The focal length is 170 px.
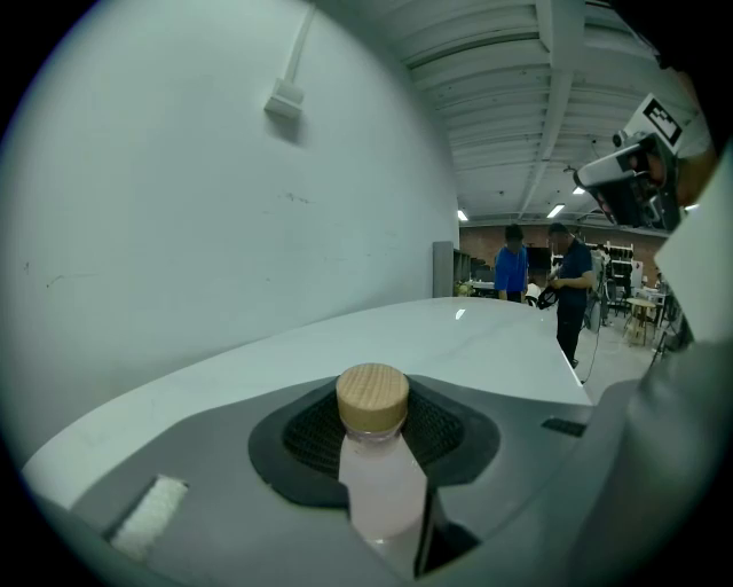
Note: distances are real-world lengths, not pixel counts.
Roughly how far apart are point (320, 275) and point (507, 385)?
1.446 ft

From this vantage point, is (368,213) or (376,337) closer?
(376,337)

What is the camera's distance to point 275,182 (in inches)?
12.44

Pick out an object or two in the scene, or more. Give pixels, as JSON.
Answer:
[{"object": "pale matt cap", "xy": [373, 398]}, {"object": "small bottle", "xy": [376, 458]}]

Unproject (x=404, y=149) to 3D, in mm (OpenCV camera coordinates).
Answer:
(181, -745, 736)

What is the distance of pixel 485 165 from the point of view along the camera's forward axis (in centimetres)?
207.1

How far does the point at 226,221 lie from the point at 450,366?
45.9 centimetres

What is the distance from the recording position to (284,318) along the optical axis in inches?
14.59

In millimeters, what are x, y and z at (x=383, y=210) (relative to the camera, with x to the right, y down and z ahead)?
(51, -322, 633)

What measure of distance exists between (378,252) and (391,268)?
0.108 meters

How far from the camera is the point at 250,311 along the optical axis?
0.310 m

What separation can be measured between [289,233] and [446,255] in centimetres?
95.3

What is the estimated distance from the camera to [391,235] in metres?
0.685

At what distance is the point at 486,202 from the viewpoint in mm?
3518

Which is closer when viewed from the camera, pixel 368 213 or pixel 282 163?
pixel 282 163

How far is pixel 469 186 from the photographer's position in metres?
2.876

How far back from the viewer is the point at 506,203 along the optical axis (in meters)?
3.384
